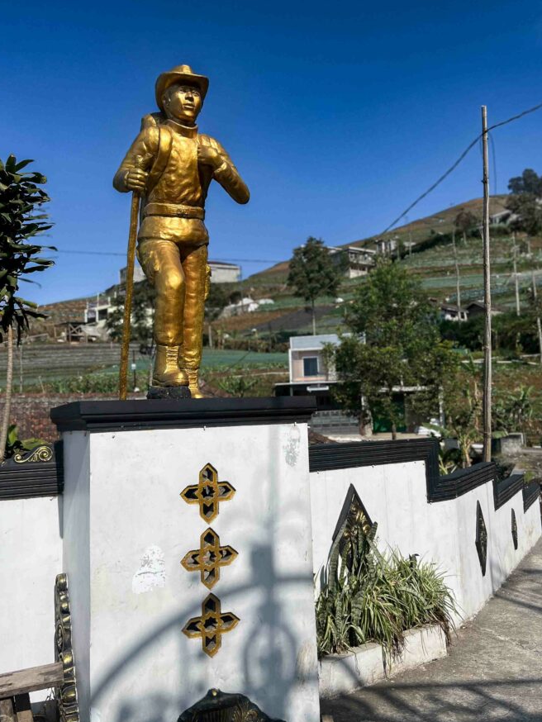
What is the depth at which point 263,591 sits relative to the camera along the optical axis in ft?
13.9

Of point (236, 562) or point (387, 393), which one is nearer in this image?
point (236, 562)

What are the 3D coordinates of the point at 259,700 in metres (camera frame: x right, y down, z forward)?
(-0.07, 2.09, 4.16)

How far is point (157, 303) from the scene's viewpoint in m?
4.53

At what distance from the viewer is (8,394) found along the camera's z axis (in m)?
10.5

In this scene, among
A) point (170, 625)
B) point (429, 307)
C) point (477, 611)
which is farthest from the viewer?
point (429, 307)

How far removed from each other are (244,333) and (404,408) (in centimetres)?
4401

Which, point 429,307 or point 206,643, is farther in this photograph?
point 429,307

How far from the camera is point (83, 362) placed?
46225 mm

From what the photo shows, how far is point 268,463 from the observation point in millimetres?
4337

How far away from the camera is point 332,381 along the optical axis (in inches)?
1391

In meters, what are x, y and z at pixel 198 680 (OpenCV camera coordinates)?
(-0.42, 1.88, 3.98)

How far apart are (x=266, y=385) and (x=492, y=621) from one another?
33909 millimetres

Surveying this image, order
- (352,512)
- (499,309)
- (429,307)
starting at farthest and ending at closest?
1. (499,309)
2. (429,307)
3. (352,512)

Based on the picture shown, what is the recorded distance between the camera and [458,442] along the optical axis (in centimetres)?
2234

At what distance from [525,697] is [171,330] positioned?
3.82 metres

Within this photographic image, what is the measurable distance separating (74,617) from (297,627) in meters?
1.39

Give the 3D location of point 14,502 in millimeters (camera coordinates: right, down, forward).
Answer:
(-1690, 933, 4453)

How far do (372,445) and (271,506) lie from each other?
1970mm

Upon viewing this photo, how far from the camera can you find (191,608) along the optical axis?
13.0 ft

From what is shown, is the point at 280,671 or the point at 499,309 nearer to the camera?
the point at 280,671

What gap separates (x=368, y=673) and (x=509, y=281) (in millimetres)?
77419

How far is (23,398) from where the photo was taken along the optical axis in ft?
76.1
